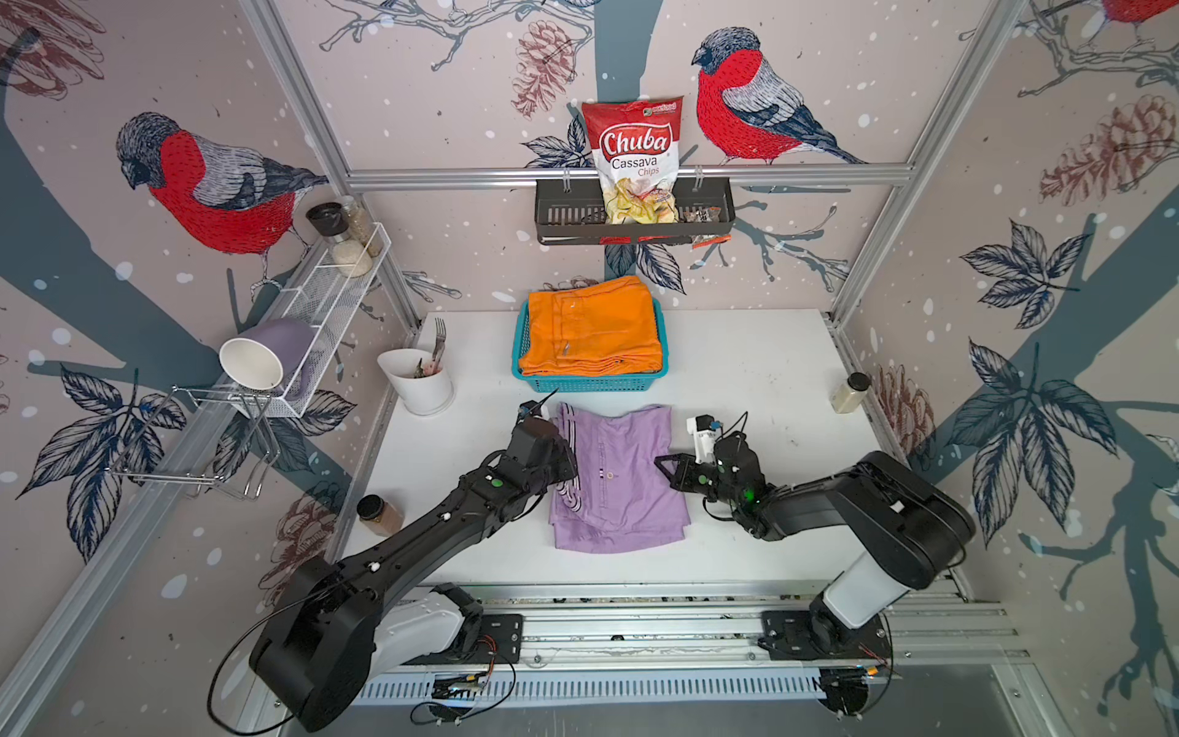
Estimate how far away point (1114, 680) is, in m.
0.611
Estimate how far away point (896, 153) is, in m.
0.933
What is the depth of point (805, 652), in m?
0.727
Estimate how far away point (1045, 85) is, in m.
0.678
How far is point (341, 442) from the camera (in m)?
0.971
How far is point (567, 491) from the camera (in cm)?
80.3
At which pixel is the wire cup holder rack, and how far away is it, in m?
(202, 441), 0.592 m
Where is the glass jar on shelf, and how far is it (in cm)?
(359, 220), 86.5 cm
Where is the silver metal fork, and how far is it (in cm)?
(438, 347), 103.1 cm
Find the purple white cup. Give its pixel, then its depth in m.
(267, 357), 0.621 m
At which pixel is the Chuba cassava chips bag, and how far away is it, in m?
(634, 141), 0.814 m
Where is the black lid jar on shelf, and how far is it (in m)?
(333, 219), 0.792 m
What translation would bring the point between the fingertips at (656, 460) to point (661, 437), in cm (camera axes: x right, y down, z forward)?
1.2, -4.3, 1.8
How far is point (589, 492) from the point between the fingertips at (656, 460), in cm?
15.1
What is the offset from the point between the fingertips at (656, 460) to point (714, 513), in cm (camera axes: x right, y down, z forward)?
9.1, 6.9, -11.1
